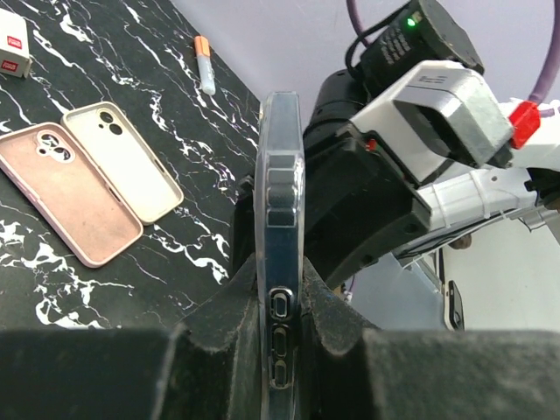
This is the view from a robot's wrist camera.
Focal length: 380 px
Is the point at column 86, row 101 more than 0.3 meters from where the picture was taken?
Yes
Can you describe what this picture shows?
A gripper holds a slim, shiny dark object over a black marbled surface with two phone cases and a few small items on it, while another robot arm is on the right.
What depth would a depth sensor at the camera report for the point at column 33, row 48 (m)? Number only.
0.428
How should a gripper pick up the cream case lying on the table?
Gently, by its raised edges
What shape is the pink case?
It is a rectangle with rounded corners.
